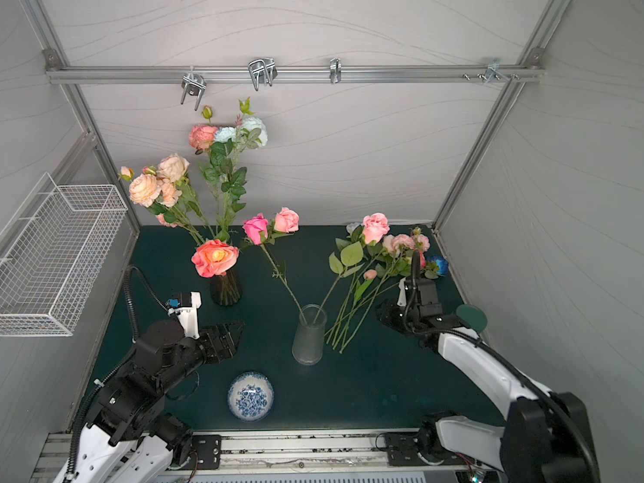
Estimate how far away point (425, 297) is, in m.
0.682
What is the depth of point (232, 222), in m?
0.856
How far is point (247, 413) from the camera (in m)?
0.796
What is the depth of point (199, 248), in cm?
58.8
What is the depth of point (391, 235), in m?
1.156
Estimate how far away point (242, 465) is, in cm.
74.1
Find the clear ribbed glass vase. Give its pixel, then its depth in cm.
(309, 338), 85.6 cm
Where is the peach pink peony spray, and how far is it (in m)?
(161, 186), 0.721 m
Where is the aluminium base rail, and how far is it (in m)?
(241, 451), 0.763 m
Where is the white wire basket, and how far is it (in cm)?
(68, 228), 78.8 cm
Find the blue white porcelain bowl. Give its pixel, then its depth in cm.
(250, 396), 82.8 cm
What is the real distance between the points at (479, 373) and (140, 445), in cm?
63.0
